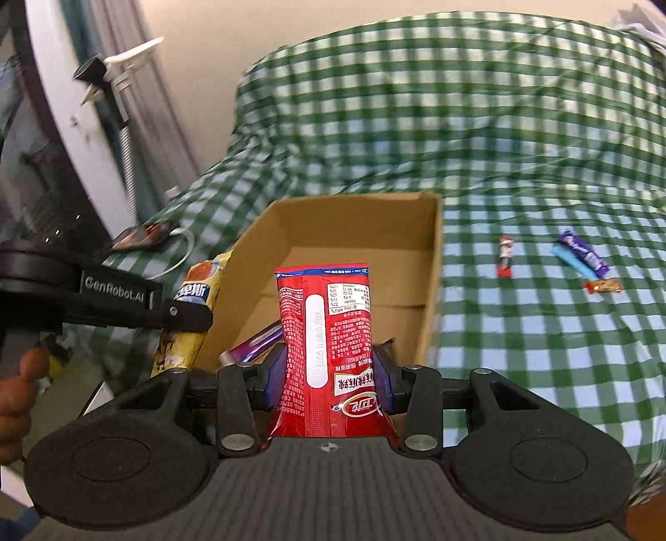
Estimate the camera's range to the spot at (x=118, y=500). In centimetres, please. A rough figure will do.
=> roughly 3 centimetres
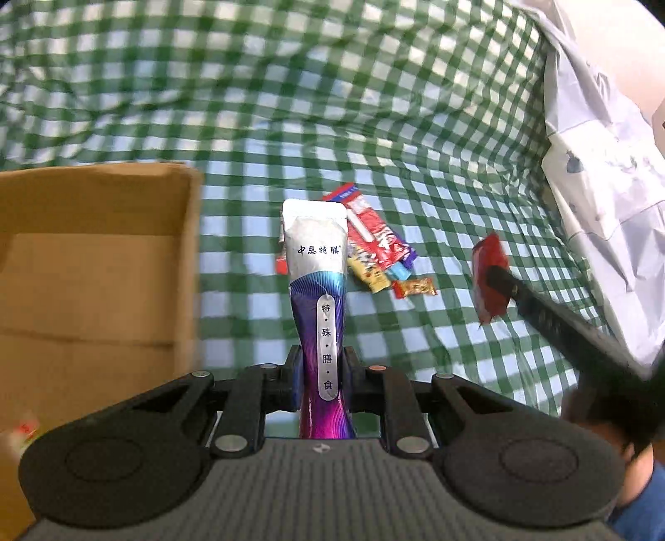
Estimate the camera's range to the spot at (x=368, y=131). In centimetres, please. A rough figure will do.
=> roughly 54 centimetres
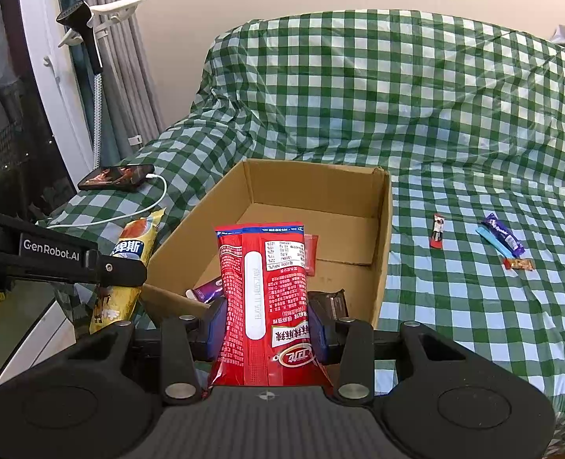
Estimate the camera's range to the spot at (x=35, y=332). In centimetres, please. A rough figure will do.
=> roughly 79 centimetres
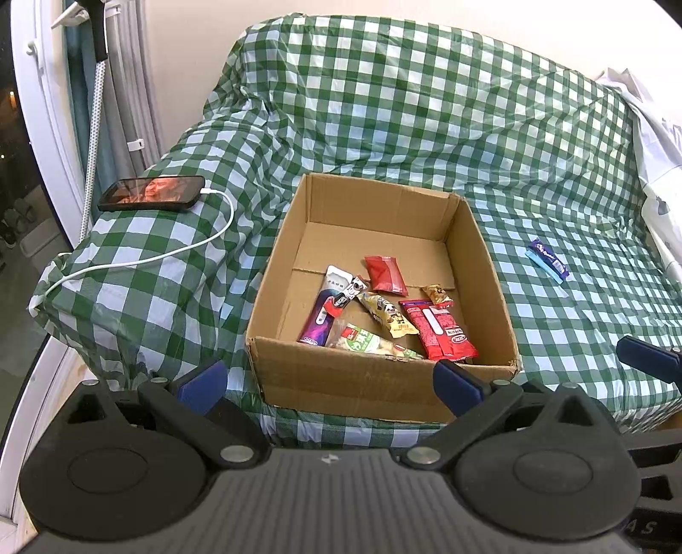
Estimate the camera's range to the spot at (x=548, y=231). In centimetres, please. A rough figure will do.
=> roughly 67 centimetres
